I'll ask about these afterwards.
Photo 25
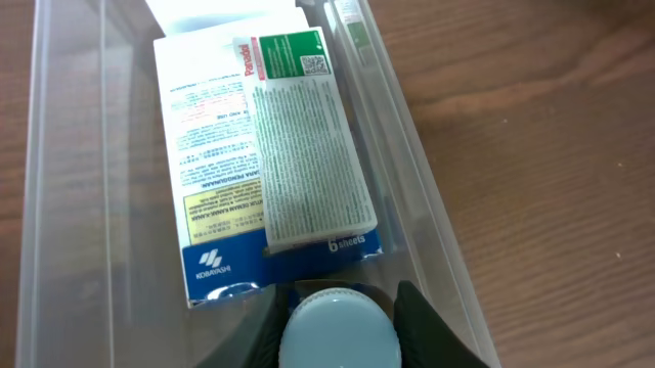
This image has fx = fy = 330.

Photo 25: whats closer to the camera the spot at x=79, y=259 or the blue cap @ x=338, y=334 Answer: blue cap @ x=338, y=334
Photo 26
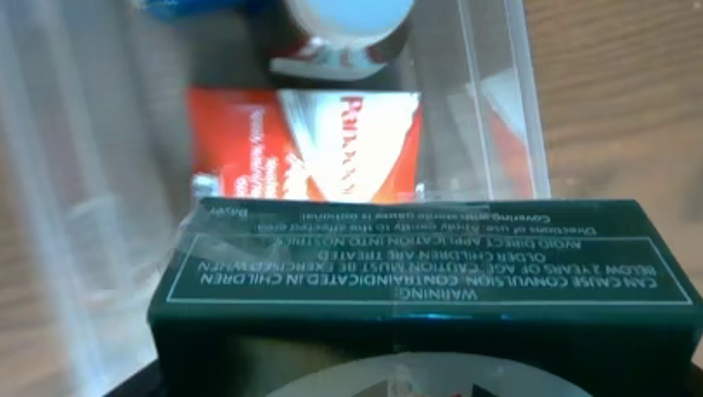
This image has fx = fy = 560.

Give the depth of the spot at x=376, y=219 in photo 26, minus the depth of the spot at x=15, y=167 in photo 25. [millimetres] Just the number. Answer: -141
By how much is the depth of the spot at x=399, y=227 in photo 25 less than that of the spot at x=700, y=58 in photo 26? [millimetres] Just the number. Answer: 50
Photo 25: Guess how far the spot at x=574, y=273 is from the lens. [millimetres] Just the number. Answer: 201
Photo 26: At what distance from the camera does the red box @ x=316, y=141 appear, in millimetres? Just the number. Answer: 201
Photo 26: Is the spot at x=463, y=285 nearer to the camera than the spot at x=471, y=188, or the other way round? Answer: spot at x=463, y=285
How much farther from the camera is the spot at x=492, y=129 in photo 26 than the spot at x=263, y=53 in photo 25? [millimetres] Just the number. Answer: 71
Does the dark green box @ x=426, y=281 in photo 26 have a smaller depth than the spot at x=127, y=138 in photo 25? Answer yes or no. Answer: Yes
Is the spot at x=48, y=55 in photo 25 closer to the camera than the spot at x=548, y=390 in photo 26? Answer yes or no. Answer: No
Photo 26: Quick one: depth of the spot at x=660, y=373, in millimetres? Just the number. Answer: 63
